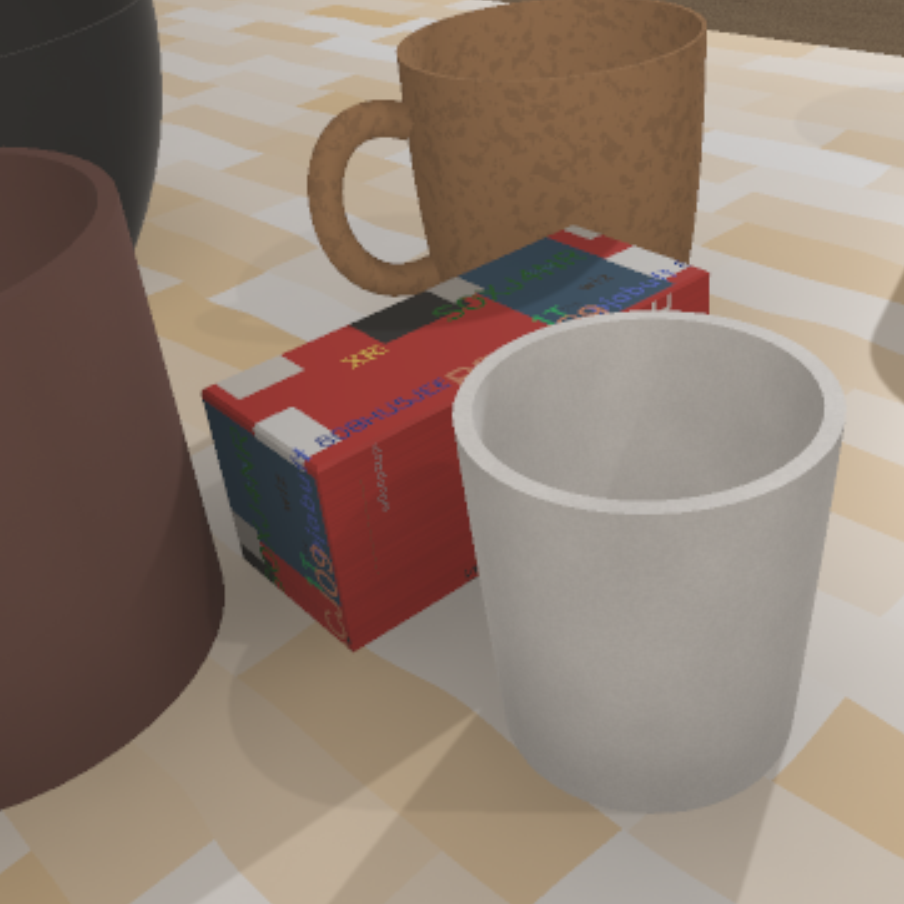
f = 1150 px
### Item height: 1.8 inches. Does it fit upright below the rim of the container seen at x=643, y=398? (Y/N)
Y

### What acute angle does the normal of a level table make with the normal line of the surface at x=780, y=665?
about 87°

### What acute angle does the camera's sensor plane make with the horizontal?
about 57°

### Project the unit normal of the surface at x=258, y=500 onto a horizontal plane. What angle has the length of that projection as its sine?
about 90°

